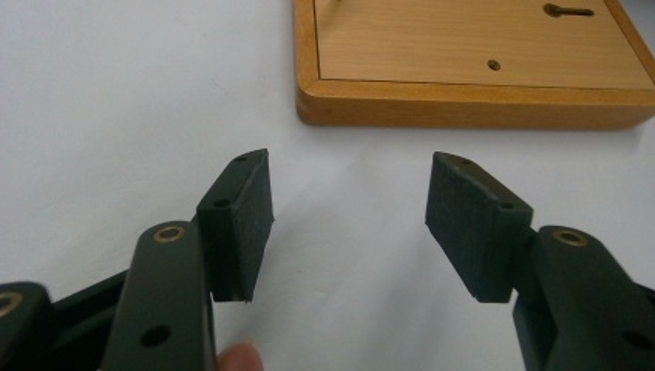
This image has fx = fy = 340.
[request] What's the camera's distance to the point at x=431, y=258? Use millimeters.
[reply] 128 mm.
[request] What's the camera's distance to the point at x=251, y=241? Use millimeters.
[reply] 84 mm.
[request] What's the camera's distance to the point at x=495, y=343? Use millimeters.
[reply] 118 mm.
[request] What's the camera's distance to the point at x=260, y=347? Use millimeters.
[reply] 108 mm.
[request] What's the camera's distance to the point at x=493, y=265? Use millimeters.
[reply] 78 mm.
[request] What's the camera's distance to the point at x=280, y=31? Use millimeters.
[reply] 170 mm.
